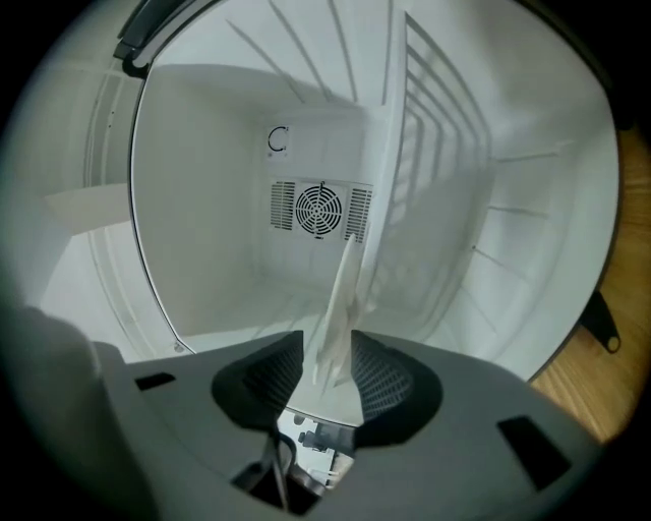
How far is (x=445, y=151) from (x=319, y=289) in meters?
0.329

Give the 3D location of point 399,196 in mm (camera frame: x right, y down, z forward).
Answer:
(114, -95, 216)

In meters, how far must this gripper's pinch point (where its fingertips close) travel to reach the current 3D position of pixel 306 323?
0.154

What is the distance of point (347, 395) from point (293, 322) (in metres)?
0.139

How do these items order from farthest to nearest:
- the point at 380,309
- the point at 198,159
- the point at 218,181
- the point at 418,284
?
the point at 380,309, the point at 418,284, the point at 218,181, the point at 198,159

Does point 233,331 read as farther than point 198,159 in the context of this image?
Yes

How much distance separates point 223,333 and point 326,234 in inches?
9.17

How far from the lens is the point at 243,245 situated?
280mm

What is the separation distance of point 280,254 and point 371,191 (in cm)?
21.0

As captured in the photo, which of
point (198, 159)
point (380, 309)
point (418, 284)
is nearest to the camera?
point (198, 159)

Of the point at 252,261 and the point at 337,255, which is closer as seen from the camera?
the point at 337,255

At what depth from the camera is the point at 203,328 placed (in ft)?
0.635

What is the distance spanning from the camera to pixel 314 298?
30.5cm

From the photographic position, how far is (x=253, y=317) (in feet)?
0.780

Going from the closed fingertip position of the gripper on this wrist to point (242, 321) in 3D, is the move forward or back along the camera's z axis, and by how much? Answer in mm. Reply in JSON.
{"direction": "forward", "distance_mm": 120}

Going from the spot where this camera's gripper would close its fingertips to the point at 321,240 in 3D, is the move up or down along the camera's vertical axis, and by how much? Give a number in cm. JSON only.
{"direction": "up", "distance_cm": 8.5}

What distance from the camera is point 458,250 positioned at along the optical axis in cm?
20.5

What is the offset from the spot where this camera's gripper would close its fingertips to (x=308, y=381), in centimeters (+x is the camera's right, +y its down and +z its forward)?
(-1.4, 9.8, 5.3)

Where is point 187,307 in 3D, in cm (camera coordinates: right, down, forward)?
(-20.3, 7.3, 17.6)

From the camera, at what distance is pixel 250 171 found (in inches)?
9.71

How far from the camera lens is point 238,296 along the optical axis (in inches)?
10.61

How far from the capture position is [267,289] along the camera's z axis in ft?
1.001

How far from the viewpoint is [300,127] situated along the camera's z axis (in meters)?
0.210

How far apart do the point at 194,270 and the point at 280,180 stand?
203 mm

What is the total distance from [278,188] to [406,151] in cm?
22.3

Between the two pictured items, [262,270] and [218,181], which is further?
[262,270]

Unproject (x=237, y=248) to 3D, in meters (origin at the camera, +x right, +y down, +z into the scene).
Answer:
(-0.165, -0.018, 0.266)
